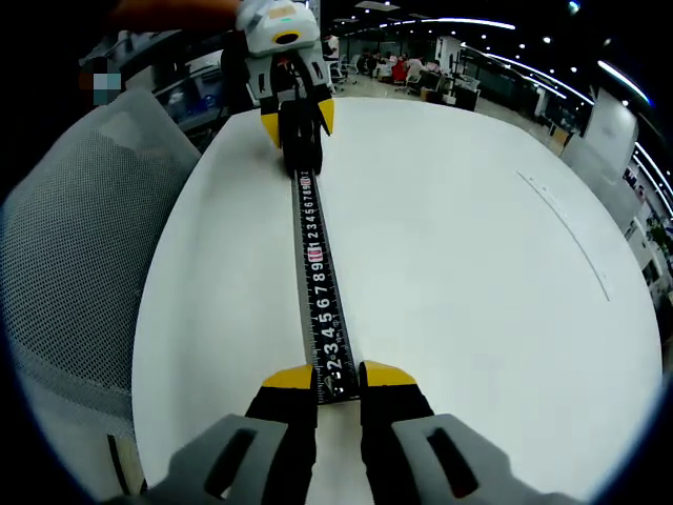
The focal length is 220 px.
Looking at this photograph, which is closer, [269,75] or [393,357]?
[393,357]

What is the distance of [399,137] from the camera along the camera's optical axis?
13.32 inches

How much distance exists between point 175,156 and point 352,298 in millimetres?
370

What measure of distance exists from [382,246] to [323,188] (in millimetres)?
100

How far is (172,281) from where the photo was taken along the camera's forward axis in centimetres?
16.3

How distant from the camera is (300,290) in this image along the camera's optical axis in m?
0.16

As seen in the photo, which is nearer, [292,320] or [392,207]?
[292,320]

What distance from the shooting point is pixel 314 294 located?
5.73 inches

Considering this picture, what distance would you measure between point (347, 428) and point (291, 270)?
0.12m

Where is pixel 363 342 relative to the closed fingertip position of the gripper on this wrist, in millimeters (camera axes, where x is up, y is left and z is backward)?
(8, -11, -14)

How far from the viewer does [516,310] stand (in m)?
0.15

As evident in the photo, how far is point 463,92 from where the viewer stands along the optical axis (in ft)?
10.71

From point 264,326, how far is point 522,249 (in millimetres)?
269

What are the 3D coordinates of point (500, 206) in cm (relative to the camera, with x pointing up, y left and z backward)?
(7.1, -21.2, -23.3)

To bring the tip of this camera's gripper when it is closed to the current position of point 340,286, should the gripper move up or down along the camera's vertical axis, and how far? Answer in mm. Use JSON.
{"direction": "up", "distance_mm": 42}

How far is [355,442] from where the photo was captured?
9.9 centimetres

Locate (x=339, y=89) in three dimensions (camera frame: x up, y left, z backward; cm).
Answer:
(348.3, 2.2, -357.7)

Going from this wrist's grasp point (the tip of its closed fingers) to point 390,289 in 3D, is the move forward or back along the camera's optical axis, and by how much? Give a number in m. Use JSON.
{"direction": "forward", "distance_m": 0.038}

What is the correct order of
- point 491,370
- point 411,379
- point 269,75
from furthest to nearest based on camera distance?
point 269,75 > point 491,370 > point 411,379

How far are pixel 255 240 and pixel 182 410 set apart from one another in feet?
0.52

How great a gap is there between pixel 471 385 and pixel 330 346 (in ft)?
0.34

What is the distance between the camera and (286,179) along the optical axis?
0.821ft

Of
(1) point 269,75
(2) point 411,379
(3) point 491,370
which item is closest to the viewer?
(2) point 411,379

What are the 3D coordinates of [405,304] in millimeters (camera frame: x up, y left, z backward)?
(-32, -48, -156)

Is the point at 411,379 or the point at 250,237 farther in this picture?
the point at 250,237

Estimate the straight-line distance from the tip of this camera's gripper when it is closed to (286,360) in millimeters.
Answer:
39

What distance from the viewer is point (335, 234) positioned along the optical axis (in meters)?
0.20
